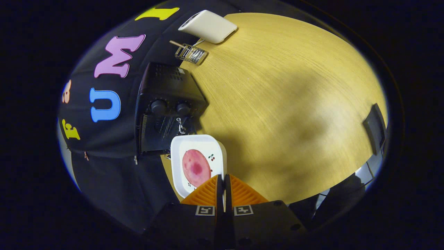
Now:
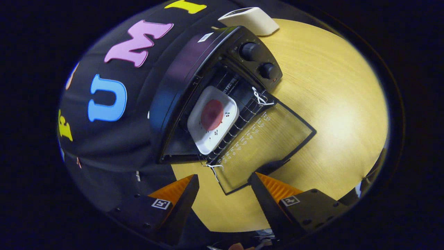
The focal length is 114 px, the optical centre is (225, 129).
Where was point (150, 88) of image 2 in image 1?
[137, 92]
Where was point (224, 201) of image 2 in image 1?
hidden
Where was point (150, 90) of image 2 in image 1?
[138, 93]
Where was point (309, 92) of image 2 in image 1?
[224, 119]
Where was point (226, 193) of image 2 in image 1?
hidden
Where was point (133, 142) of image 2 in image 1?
[130, 132]
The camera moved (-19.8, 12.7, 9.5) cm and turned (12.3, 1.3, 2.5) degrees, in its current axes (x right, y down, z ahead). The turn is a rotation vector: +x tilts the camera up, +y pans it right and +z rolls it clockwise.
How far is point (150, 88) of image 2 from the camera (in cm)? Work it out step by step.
Match in image 1: (137, 92)
Lens distortion: too large to triangulate
Depth by eye ~ 50.6 cm
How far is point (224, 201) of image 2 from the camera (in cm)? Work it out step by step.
Match in image 1: hidden, so can't triangulate
Depth by eye ~ 31.0 cm
